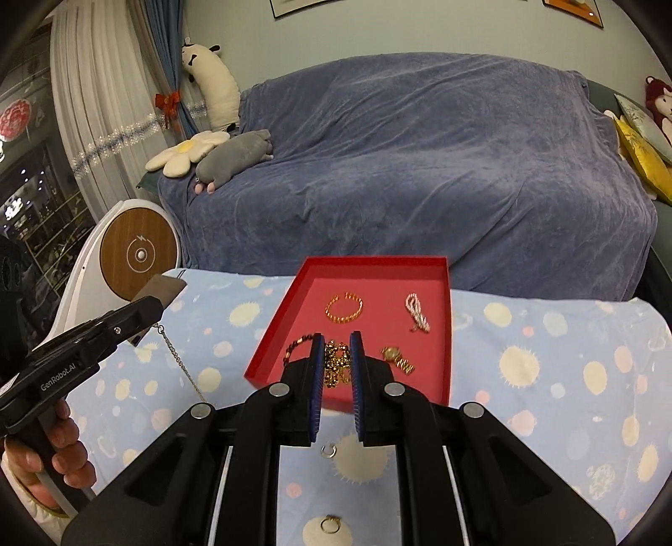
Does the red tray at <275, 331> lie farther from the camera than the blue-covered sofa at <399, 167>? Answer yes or no. -> No.
Tell me how far into the scene the surface at <502, 190> sits, measured from the camera. Reply in plain English. -> The image puts the surface at <502, 190> at a depth of 633 mm.
The surface at <185, 158> or the gold watch at <397, 358>, farther from camera? Reply in plain English. -> Comparing how far the surface at <185, 158> and the gold watch at <397, 358> are from the camera, the farther is the surface at <185, 158>.
What is the distance between the blue-covered sofa at <399, 167> and the red tray at <275, 331>, measured point to point? Reply in plain English. -> A straight line from the blue-covered sofa at <399, 167> to the red tray at <275, 331> would be 698 mm long.
Tell me the distance from the camera to the surface at <331, 102>. Reply in plain English. -> The surface at <331, 102> is at a depth of 1085 mm.
